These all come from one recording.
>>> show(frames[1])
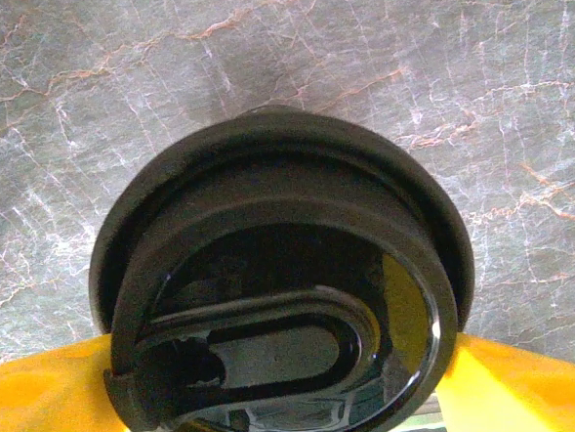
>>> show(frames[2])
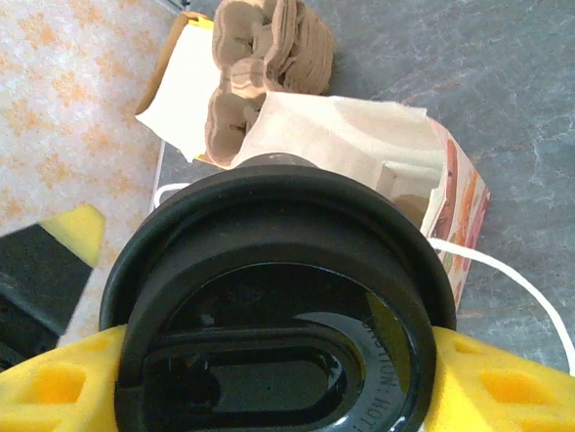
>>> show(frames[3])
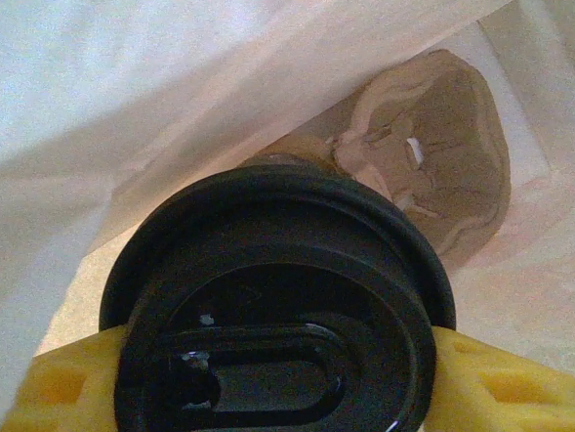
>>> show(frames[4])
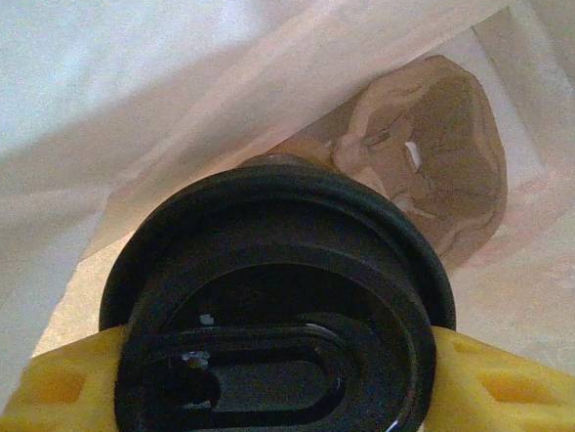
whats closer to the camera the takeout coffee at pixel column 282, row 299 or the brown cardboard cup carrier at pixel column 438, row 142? the takeout coffee
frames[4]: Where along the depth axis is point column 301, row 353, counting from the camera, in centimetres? about 8 centimeters
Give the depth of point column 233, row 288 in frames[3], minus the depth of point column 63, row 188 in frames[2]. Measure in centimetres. -58 centimeters
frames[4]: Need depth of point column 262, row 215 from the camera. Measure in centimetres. about 8 centimeters
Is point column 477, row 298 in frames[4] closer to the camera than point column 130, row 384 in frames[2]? no
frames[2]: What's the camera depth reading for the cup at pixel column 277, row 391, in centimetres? about 9 centimeters
